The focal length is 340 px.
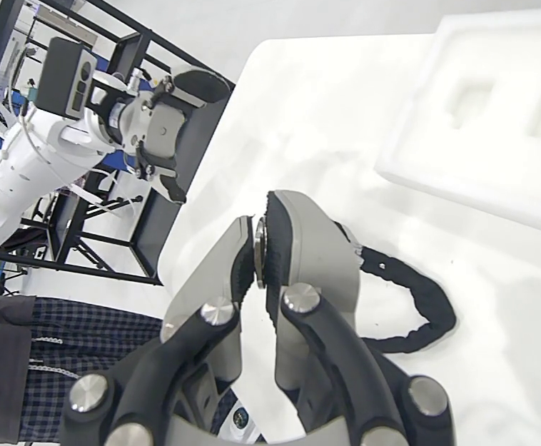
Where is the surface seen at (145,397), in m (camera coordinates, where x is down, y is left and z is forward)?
(0.035, 0.025, 0.067)

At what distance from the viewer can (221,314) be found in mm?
86

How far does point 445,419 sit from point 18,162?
542 millimetres

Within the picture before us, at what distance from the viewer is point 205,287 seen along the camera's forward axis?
0.096 meters

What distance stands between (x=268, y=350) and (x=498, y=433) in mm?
310

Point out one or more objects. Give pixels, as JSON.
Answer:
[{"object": "chain", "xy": [417, 297]}]

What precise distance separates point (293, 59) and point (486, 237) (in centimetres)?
50.5

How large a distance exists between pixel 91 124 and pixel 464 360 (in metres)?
0.489

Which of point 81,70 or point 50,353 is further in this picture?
point 50,353

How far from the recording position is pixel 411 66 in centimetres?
46.3

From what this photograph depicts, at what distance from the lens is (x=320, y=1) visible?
1.527 meters

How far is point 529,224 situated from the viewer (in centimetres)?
30.0

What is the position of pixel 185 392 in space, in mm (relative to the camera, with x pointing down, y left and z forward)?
(37, 19, 75)

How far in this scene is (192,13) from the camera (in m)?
2.632

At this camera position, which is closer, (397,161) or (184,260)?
(397,161)

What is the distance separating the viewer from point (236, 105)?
0.789 metres

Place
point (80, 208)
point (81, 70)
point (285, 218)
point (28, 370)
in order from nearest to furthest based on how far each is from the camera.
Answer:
point (285, 218), point (81, 70), point (28, 370), point (80, 208)

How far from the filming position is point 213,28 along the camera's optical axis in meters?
2.266
